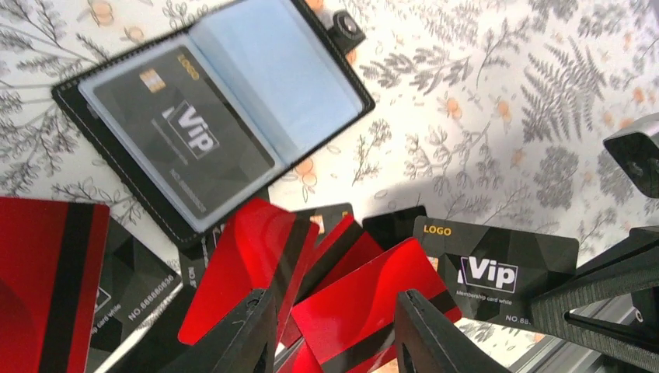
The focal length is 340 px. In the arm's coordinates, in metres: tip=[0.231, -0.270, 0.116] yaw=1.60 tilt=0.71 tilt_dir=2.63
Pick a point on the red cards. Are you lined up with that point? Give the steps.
Red cards: pixel (249, 264)
Where the gripper would land if it went straight down: (261, 273)
Error right in the picture ≈ -0.007 m
Error up in the picture ≈ 0.005 m
Picture right, in the arm's axes = (cos(yaw), sin(yaw)) = (cos(1.60), sin(1.60)) = (-0.029, 1.000)
Picture up, in the arm's axes = (-sin(yaw), cos(yaw)) = (-1.000, -0.029)
Move = error right · picture right + error up · picture up = -0.007 · (-0.029, 1.000) + 0.005 · (-1.000, -0.029) = (-0.005, -0.007) m
New position = tip + move = (0.231, -0.270) + (-0.005, -0.007) = (0.226, -0.277) m
Length of the move = √((-0.005)² + (-0.007)²) = 0.009 m
Lined up (within 0.02 m)? 0.009 < 0.02, so yes
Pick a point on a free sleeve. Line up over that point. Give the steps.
Free sleeve: pixel (287, 85)
Where the gripper would land if it went straight down: (261, 273)
Error right in the picture ≈ 0.011 m
Error up in the picture ≈ 0.112 m
Picture right, in the arm's axes = (cos(yaw), sin(yaw)) = (cos(1.60), sin(1.60)) = (-0.029, 1.000)
Picture up, in the arm's axes = (-sin(yaw), cos(yaw)) = (-1.000, -0.029)
Move = error right · picture right + error up · picture up = 0.011 · (-0.029, 1.000) + 0.112 · (-1.000, -0.029) = (-0.112, 0.008) m
New position = tip + move = (0.231, -0.270) + (-0.112, 0.008) = (0.119, -0.262) m
Length of the move = √((-0.112)² + 0.008²) = 0.112 m
Lined up before moving (within 0.02 m)? 0.112 ≥ 0.02, so no
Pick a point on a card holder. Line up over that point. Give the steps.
Card holder: pixel (124, 148)
Where the gripper would land if it went straight down: (261, 273)
Error right in the picture ≈ -0.073 m
Error up in the picture ≈ 0.066 m
Picture right, in the arm's axes = (cos(yaw), sin(yaw)) = (cos(1.60), sin(1.60)) = (-0.029, 1.000)
Picture up, in the arm's axes = (-sin(yaw), cos(yaw)) = (-1.000, -0.029)
Move = error right · picture right + error up · picture up = -0.073 · (-0.029, 1.000) + 0.066 · (-1.000, -0.029) = (-0.064, -0.075) m
New position = tip + move = (0.231, -0.270) + (-0.064, -0.075) = (0.167, -0.345) m
Length of the move = √((-0.064)² + (-0.075)²) = 0.099 m
Lined up before moving (within 0.02 m)? 0.099 ≥ 0.02, so no
